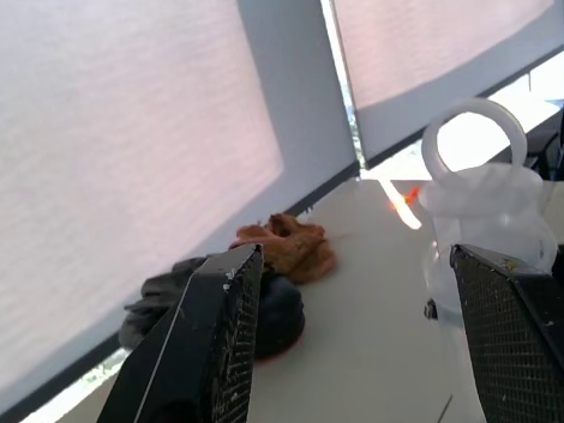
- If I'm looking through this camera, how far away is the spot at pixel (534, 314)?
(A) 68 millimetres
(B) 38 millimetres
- (A) 68 millimetres
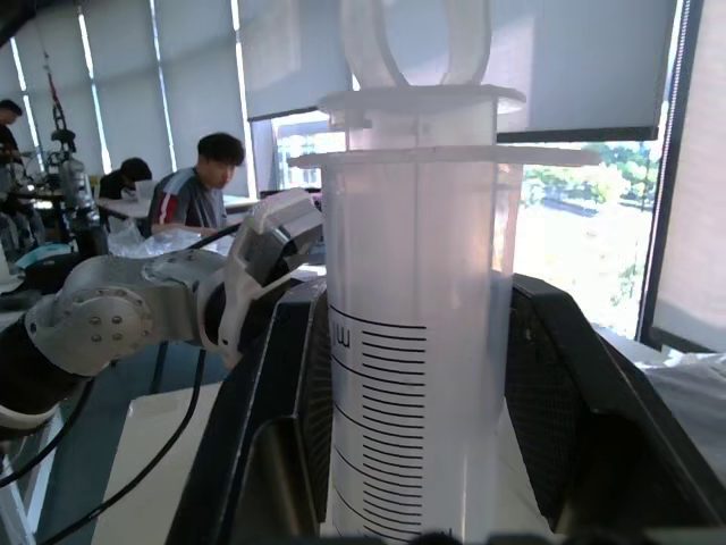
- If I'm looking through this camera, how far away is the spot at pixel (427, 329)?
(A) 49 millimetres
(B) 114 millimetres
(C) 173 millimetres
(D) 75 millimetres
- (D) 75 millimetres
